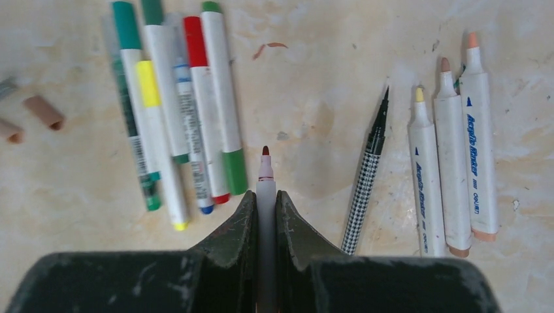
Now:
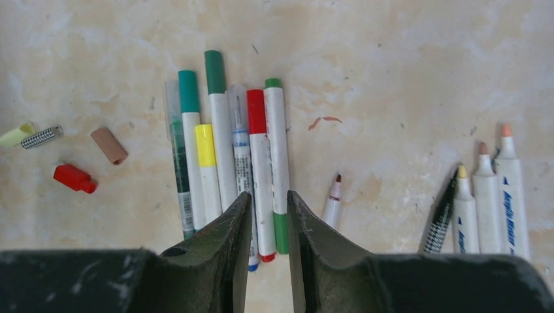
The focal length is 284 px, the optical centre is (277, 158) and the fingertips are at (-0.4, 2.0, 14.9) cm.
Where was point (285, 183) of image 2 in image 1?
[231, 120]
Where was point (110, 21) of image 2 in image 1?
out of view
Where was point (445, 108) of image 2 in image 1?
[402, 21]
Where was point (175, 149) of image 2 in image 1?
[121, 90]
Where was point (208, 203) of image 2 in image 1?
[157, 146]
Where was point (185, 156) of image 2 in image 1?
[129, 97]
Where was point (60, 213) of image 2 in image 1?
[30, 166]
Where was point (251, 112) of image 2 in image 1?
[190, 43]
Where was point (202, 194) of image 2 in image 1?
[151, 136]
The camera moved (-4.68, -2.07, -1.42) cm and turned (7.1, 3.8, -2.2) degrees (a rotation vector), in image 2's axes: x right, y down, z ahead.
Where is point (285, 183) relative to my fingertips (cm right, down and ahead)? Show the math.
In image 1: (231, 120)
Lens distortion: small
Corrected for the turn = (231, 120) rotated by (-7.1, -3.8, 2.2) degrees = (213, 153)
Shift in x = 213 - 285 = -72 px
Pixels from centre = 213 - 277 = -64 px
Depth = (focal length * move right - pixels from centre * move ahead) / shift = (284 * (-4.68) - (-64) * (-1.42)) / (-72) = (-1329.12 - 90.88) / (-72) = -1420 / (-72) = 19.7 cm
Right of the camera = (x - centre x) * depth / focal length = (285 - 277) * 19.7 / 284 = 0.6 cm
Down from the camera = (y - centre y) * depth / focal length = (183 - 158) * 19.7 / 284 = 1.7 cm
Offset = (right, down, depth) - fingertips = (0.6, 1.7, 19.7) - (-0.4, 2.0, 14.9) = (1.0, -0.3, 4.8) cm
Between the fingers? no
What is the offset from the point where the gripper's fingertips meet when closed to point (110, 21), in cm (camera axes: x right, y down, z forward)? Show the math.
In image 1: out of view, so can't triangulate
Estimated depth: about 21.9 cm
Right of the camera: about -13.1 cm
Down from the camera: about -10.8 cm
Offset = (right, down, depth) - fingertips = (-13.1, -10.8, 21.9) - (-0.4, 2.0, 14.9) = (-12.7, -12.8, 7.0) cm
Between the fingers? no
